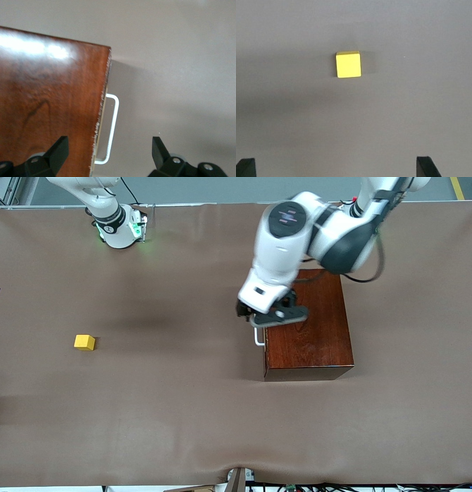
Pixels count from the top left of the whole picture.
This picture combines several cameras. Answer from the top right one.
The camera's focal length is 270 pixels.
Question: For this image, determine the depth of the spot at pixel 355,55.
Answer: 56.1cm.

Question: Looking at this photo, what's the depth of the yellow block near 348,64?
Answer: 56.5cm.

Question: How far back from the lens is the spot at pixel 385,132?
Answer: 66.5cm.

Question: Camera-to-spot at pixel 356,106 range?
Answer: 64.6cm.

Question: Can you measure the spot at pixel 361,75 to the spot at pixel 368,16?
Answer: 13.3cm.

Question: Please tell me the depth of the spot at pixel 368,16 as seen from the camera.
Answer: 58.9cm.

